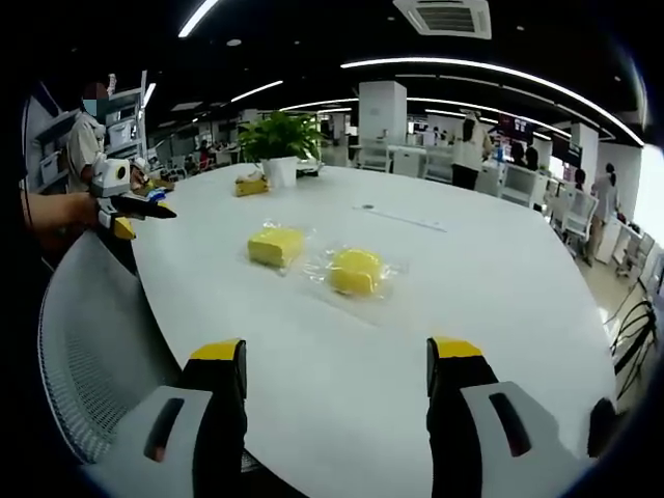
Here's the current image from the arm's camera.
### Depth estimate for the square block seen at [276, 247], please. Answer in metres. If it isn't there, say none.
approximately 0.37 m

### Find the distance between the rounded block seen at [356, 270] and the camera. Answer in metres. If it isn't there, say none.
approximately 0.31 m

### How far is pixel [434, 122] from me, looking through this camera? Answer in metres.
approximately 4.92 m

